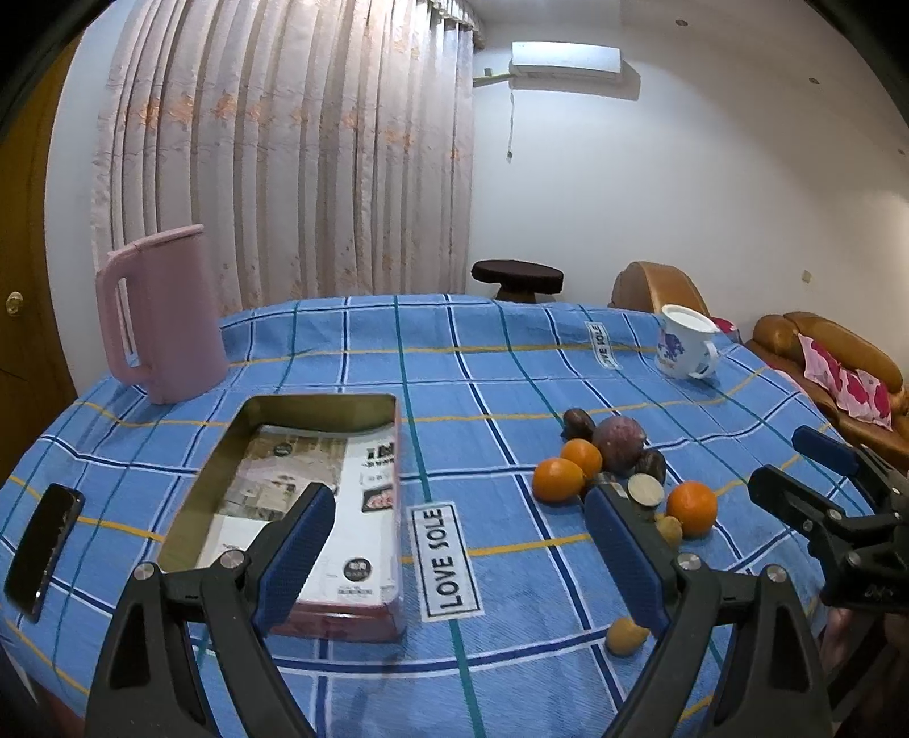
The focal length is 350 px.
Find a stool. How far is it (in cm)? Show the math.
Pixel: (522, 280)
Opposite edges: (471, 276), (562, 286)
Apparent span = sqrt((562 - 471)**2 + (286 - 276)**2) = 92 px
Real span ~ 59.1 cm
Depth = focal length * real span / apparent span = 350 * 59.1 / 92 = 224.8 cm
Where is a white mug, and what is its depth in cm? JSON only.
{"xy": [686, 352], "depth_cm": 45.0}
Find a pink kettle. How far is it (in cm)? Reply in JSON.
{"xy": [171, 275], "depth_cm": 29.2}
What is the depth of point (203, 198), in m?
0.738
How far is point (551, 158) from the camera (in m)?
2.114
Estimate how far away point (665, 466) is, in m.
0.266
